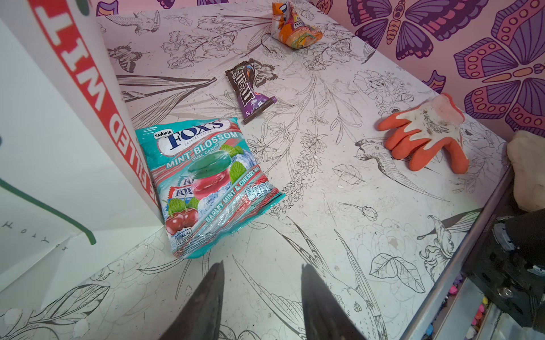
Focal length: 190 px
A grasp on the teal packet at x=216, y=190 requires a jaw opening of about 0.11 meters.
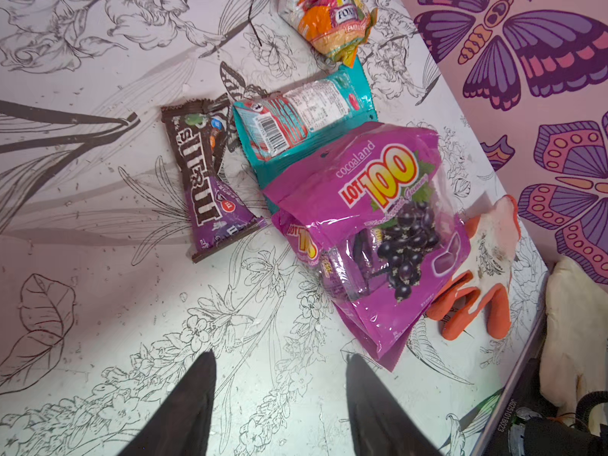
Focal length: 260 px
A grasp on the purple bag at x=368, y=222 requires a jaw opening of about 0.12 meters.
